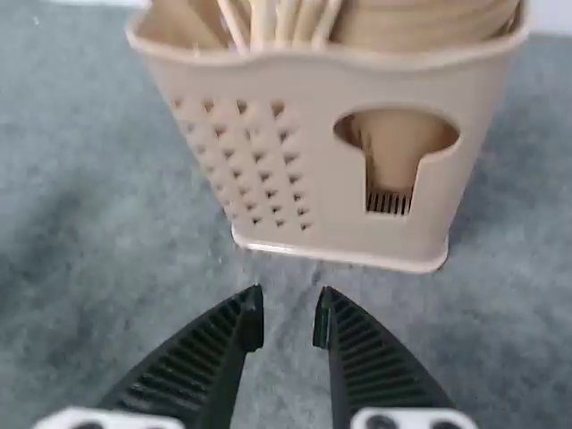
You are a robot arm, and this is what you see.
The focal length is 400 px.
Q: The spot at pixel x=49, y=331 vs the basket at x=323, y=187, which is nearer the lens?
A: the basket at x=323, y=187
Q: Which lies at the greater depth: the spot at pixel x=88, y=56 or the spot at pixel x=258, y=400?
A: the spot at pixel x=88, y=56
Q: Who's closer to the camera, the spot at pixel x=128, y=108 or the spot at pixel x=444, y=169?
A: the spot at pixel x=444, y=169
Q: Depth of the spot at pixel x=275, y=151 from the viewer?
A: 7.6 inches
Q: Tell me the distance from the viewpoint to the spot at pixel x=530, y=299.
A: 8.7 inches
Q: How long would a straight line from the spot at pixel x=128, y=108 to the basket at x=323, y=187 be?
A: 9.2 inches
